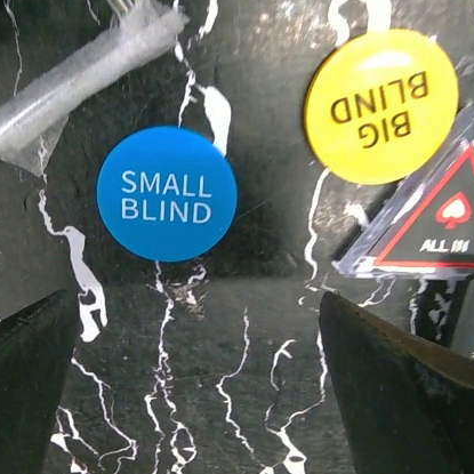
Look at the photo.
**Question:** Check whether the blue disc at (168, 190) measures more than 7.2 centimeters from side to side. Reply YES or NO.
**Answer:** NO.

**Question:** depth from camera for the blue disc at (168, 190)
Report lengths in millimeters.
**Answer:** It's about 160 millimeters away.

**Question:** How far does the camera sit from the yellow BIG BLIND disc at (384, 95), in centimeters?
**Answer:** I'd estimate 14.7 centimeters.

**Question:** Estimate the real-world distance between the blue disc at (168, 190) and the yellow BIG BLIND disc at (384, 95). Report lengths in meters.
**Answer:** Approximately 0.079 meters.

